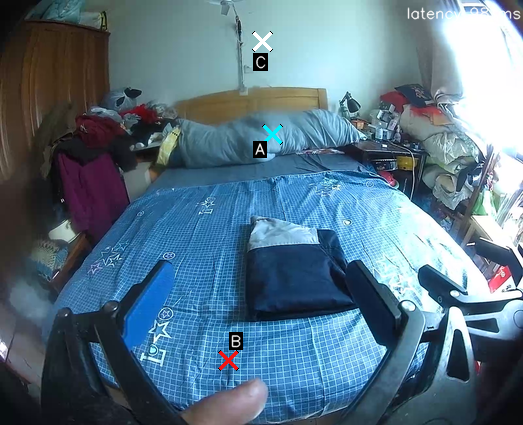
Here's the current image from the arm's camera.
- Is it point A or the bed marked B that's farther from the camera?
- Point A
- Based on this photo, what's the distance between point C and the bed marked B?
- 215.2 cm
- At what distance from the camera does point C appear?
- 138.5 cm
